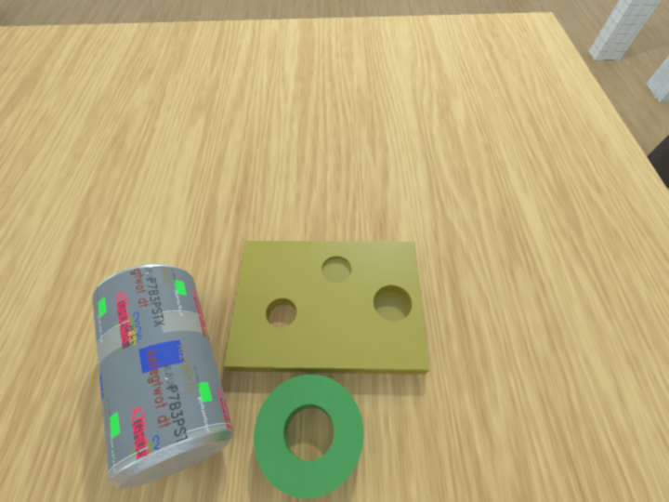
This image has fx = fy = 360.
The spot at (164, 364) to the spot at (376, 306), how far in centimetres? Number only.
15.6

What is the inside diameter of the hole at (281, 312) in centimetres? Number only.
2.4

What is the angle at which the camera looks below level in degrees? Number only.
59

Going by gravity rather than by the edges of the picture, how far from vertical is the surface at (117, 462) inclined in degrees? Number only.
56

